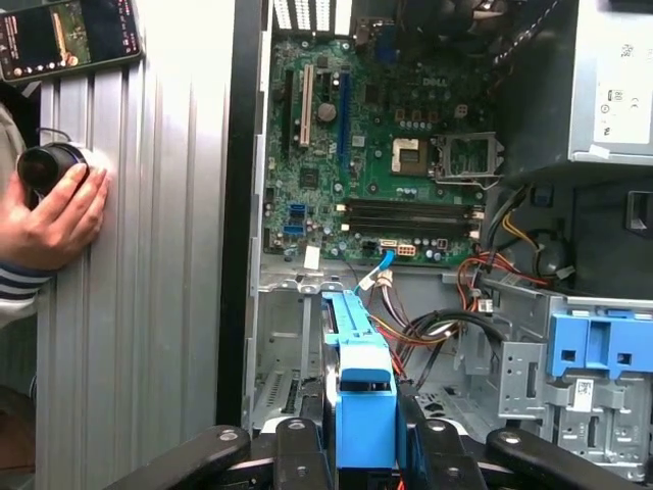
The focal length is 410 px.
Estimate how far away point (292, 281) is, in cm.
31.7
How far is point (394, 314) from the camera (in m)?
0.44
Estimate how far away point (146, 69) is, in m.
0.47
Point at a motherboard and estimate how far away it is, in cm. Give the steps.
Location: (384, 150)
Edges: (379, 257), (388, 26)
Span in the image = √((388 − 379)² + (257 − 26)²) = 231 px
True span ≈ 24.7 cm
Depth = focal length × true span / span in the image = 410 × 24.7 / 231 = 43.8 cm
